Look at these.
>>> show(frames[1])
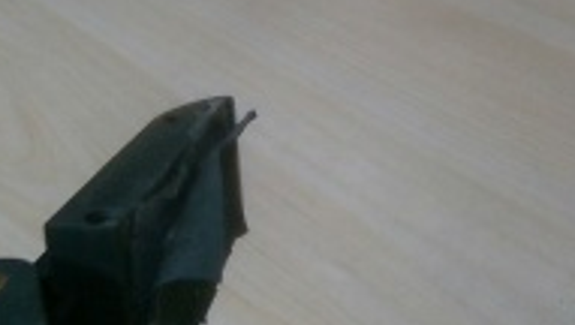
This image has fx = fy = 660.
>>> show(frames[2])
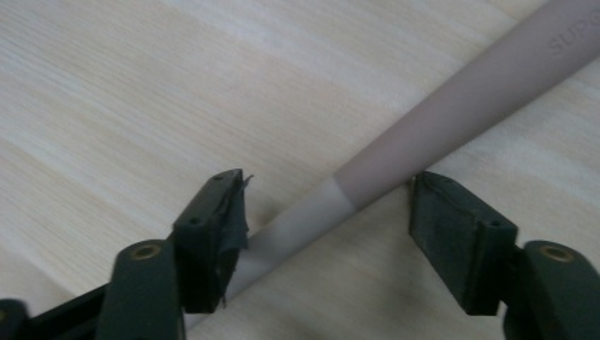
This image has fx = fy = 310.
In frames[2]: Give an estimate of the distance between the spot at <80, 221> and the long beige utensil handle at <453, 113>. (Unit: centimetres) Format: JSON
{"value_cm": 15.3}

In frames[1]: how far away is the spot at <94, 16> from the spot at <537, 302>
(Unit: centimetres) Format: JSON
{"value_cm": 20.3}

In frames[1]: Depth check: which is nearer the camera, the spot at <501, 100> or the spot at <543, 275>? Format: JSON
{"value": "spot at <543, 275>"}

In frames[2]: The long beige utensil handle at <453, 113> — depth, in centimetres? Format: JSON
{"value_cm": 9.9}

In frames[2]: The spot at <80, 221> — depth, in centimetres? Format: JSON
{"value_cm": 13.1}

